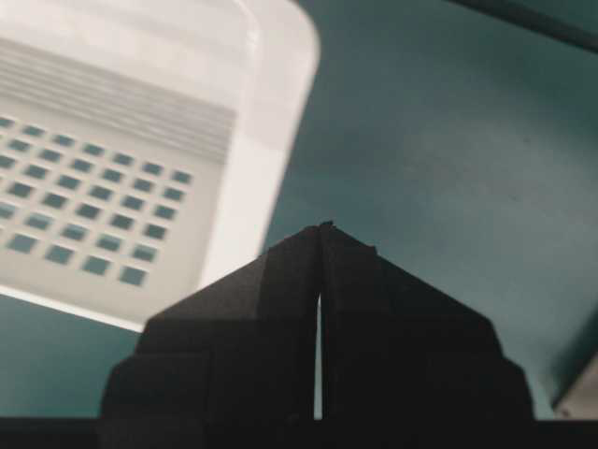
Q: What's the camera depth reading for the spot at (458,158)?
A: Approximately 31.2 centimeters
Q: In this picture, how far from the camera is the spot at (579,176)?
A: Approximately 31.1 centimeters
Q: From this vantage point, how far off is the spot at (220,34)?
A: Approximately 28.8 centimeters
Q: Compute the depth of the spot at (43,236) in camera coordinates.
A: Approximately 25.5 centimeters
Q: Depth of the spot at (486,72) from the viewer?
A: Approximately 28.7 centimeters
